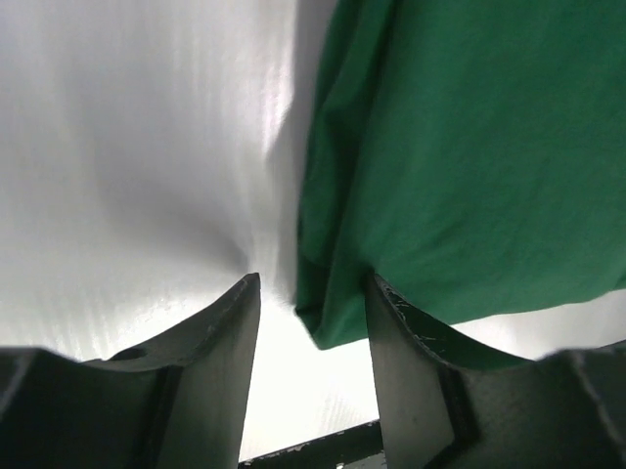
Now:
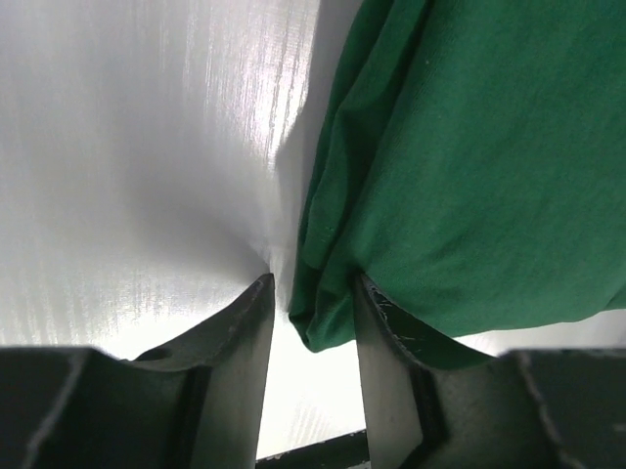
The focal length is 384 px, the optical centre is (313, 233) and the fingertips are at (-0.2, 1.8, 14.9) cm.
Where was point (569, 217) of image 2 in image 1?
[565, 197]
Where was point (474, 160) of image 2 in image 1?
[461, 148]
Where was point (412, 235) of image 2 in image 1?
[406, 226]
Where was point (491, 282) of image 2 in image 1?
[491, 267]
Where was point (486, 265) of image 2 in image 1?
[484, 250]
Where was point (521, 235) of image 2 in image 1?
[517, 219]
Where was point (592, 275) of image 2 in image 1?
[595, 254]
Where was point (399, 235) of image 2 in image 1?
[393, 226]
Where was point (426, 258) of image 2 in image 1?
[424, 247]
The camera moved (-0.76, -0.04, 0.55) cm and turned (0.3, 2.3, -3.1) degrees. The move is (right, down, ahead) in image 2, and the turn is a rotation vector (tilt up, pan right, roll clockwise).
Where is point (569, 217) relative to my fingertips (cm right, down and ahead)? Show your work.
Match in image 1: (565, 197)
Lens distortion: small
Corrected for the turn = (565, 197) rotated by (-0.3, -2.3, 3.1) degrees = (545, 213)
Shift in x = 545 - 569 = -24 px
Pixels from centre = 545 - 313 = 232 px
Depth = (focal length * move right - pixels from centre * move ahead) / shift = (384 * (-0.76) - 232 * 0.55) / (-24) = (-291.84 - 127.6) / (-24) = -419.44 / (-24) = 17.5 cm
Right of the camera: about 11.9 cm
Down from the camera: about -0.7 cm
From the fingertips = (right, down, depth) - fingertips = (11.9, -0.7, 17.5) - (-0.2, 1.8, 14.9) = (12.1, -2.5, 2.6) cm
If I closed now, would that point be between the fingertips? no
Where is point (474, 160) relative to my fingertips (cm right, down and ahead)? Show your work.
Match in image 1: (461, 148)
Lens distortion: small
Corrected for the turn = (461, 148) rotated by (-0.3, -2.3, 3.1) degrees = (448, 159)
Shift in x = 448 - 474 = -26 px
Pixels from centre = 448 - 313 = 135 px
Depth = (focal length * move right - pixels from centre * move ahead) / shift = (384 * (-0.76) - 135 * 0.55) / (-26) = (-291.84 - 74.25) / (-26) = -366.09 / (-26) = 14.1 cm
Right of the camera = (x - centre x) * depth / focal length = (474 - 313) * 14.1 / 384 = 5.9 cm
Down from the camera = (y - centre y) * depth / focal length = (160 - 233) * 14.1 / 384 = -2.7 cm
From the fingertips = (right, down, depth) - fingertips = (5.9, -2.7, 14.1) - (-0.2, 1.8, 14.9) = (6.1, -4.5, -0.8) cm
If I closed now, would that point be between the fingertips? no
